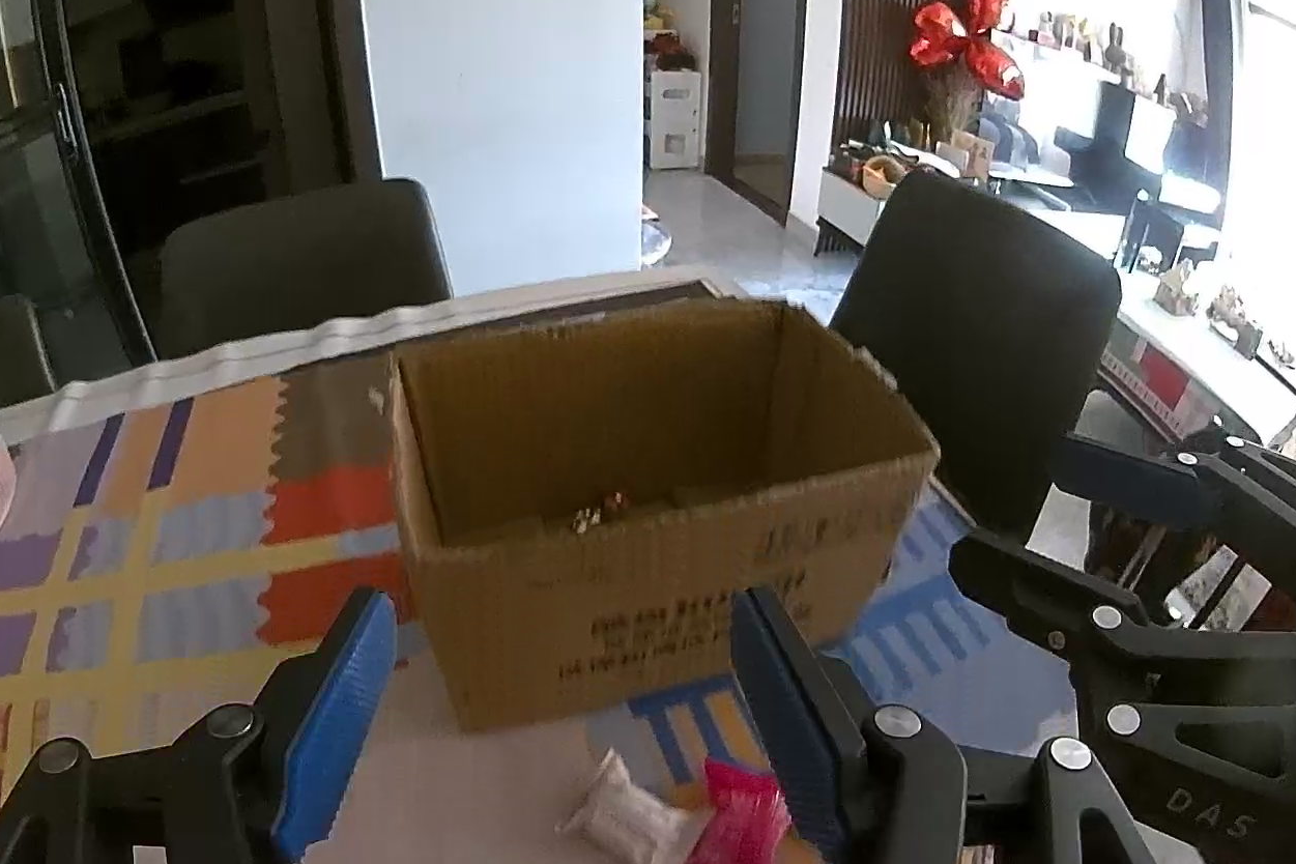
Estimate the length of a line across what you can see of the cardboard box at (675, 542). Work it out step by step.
Actual span ≈ 19.9 cm
Endpoints: (639, 312), (698, 679)
Span in pixels = √((698 − 639)² + (679 − 312)²) = 372 px
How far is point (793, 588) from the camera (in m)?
0.278
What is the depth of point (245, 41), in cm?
120.6
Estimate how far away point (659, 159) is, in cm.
342.7
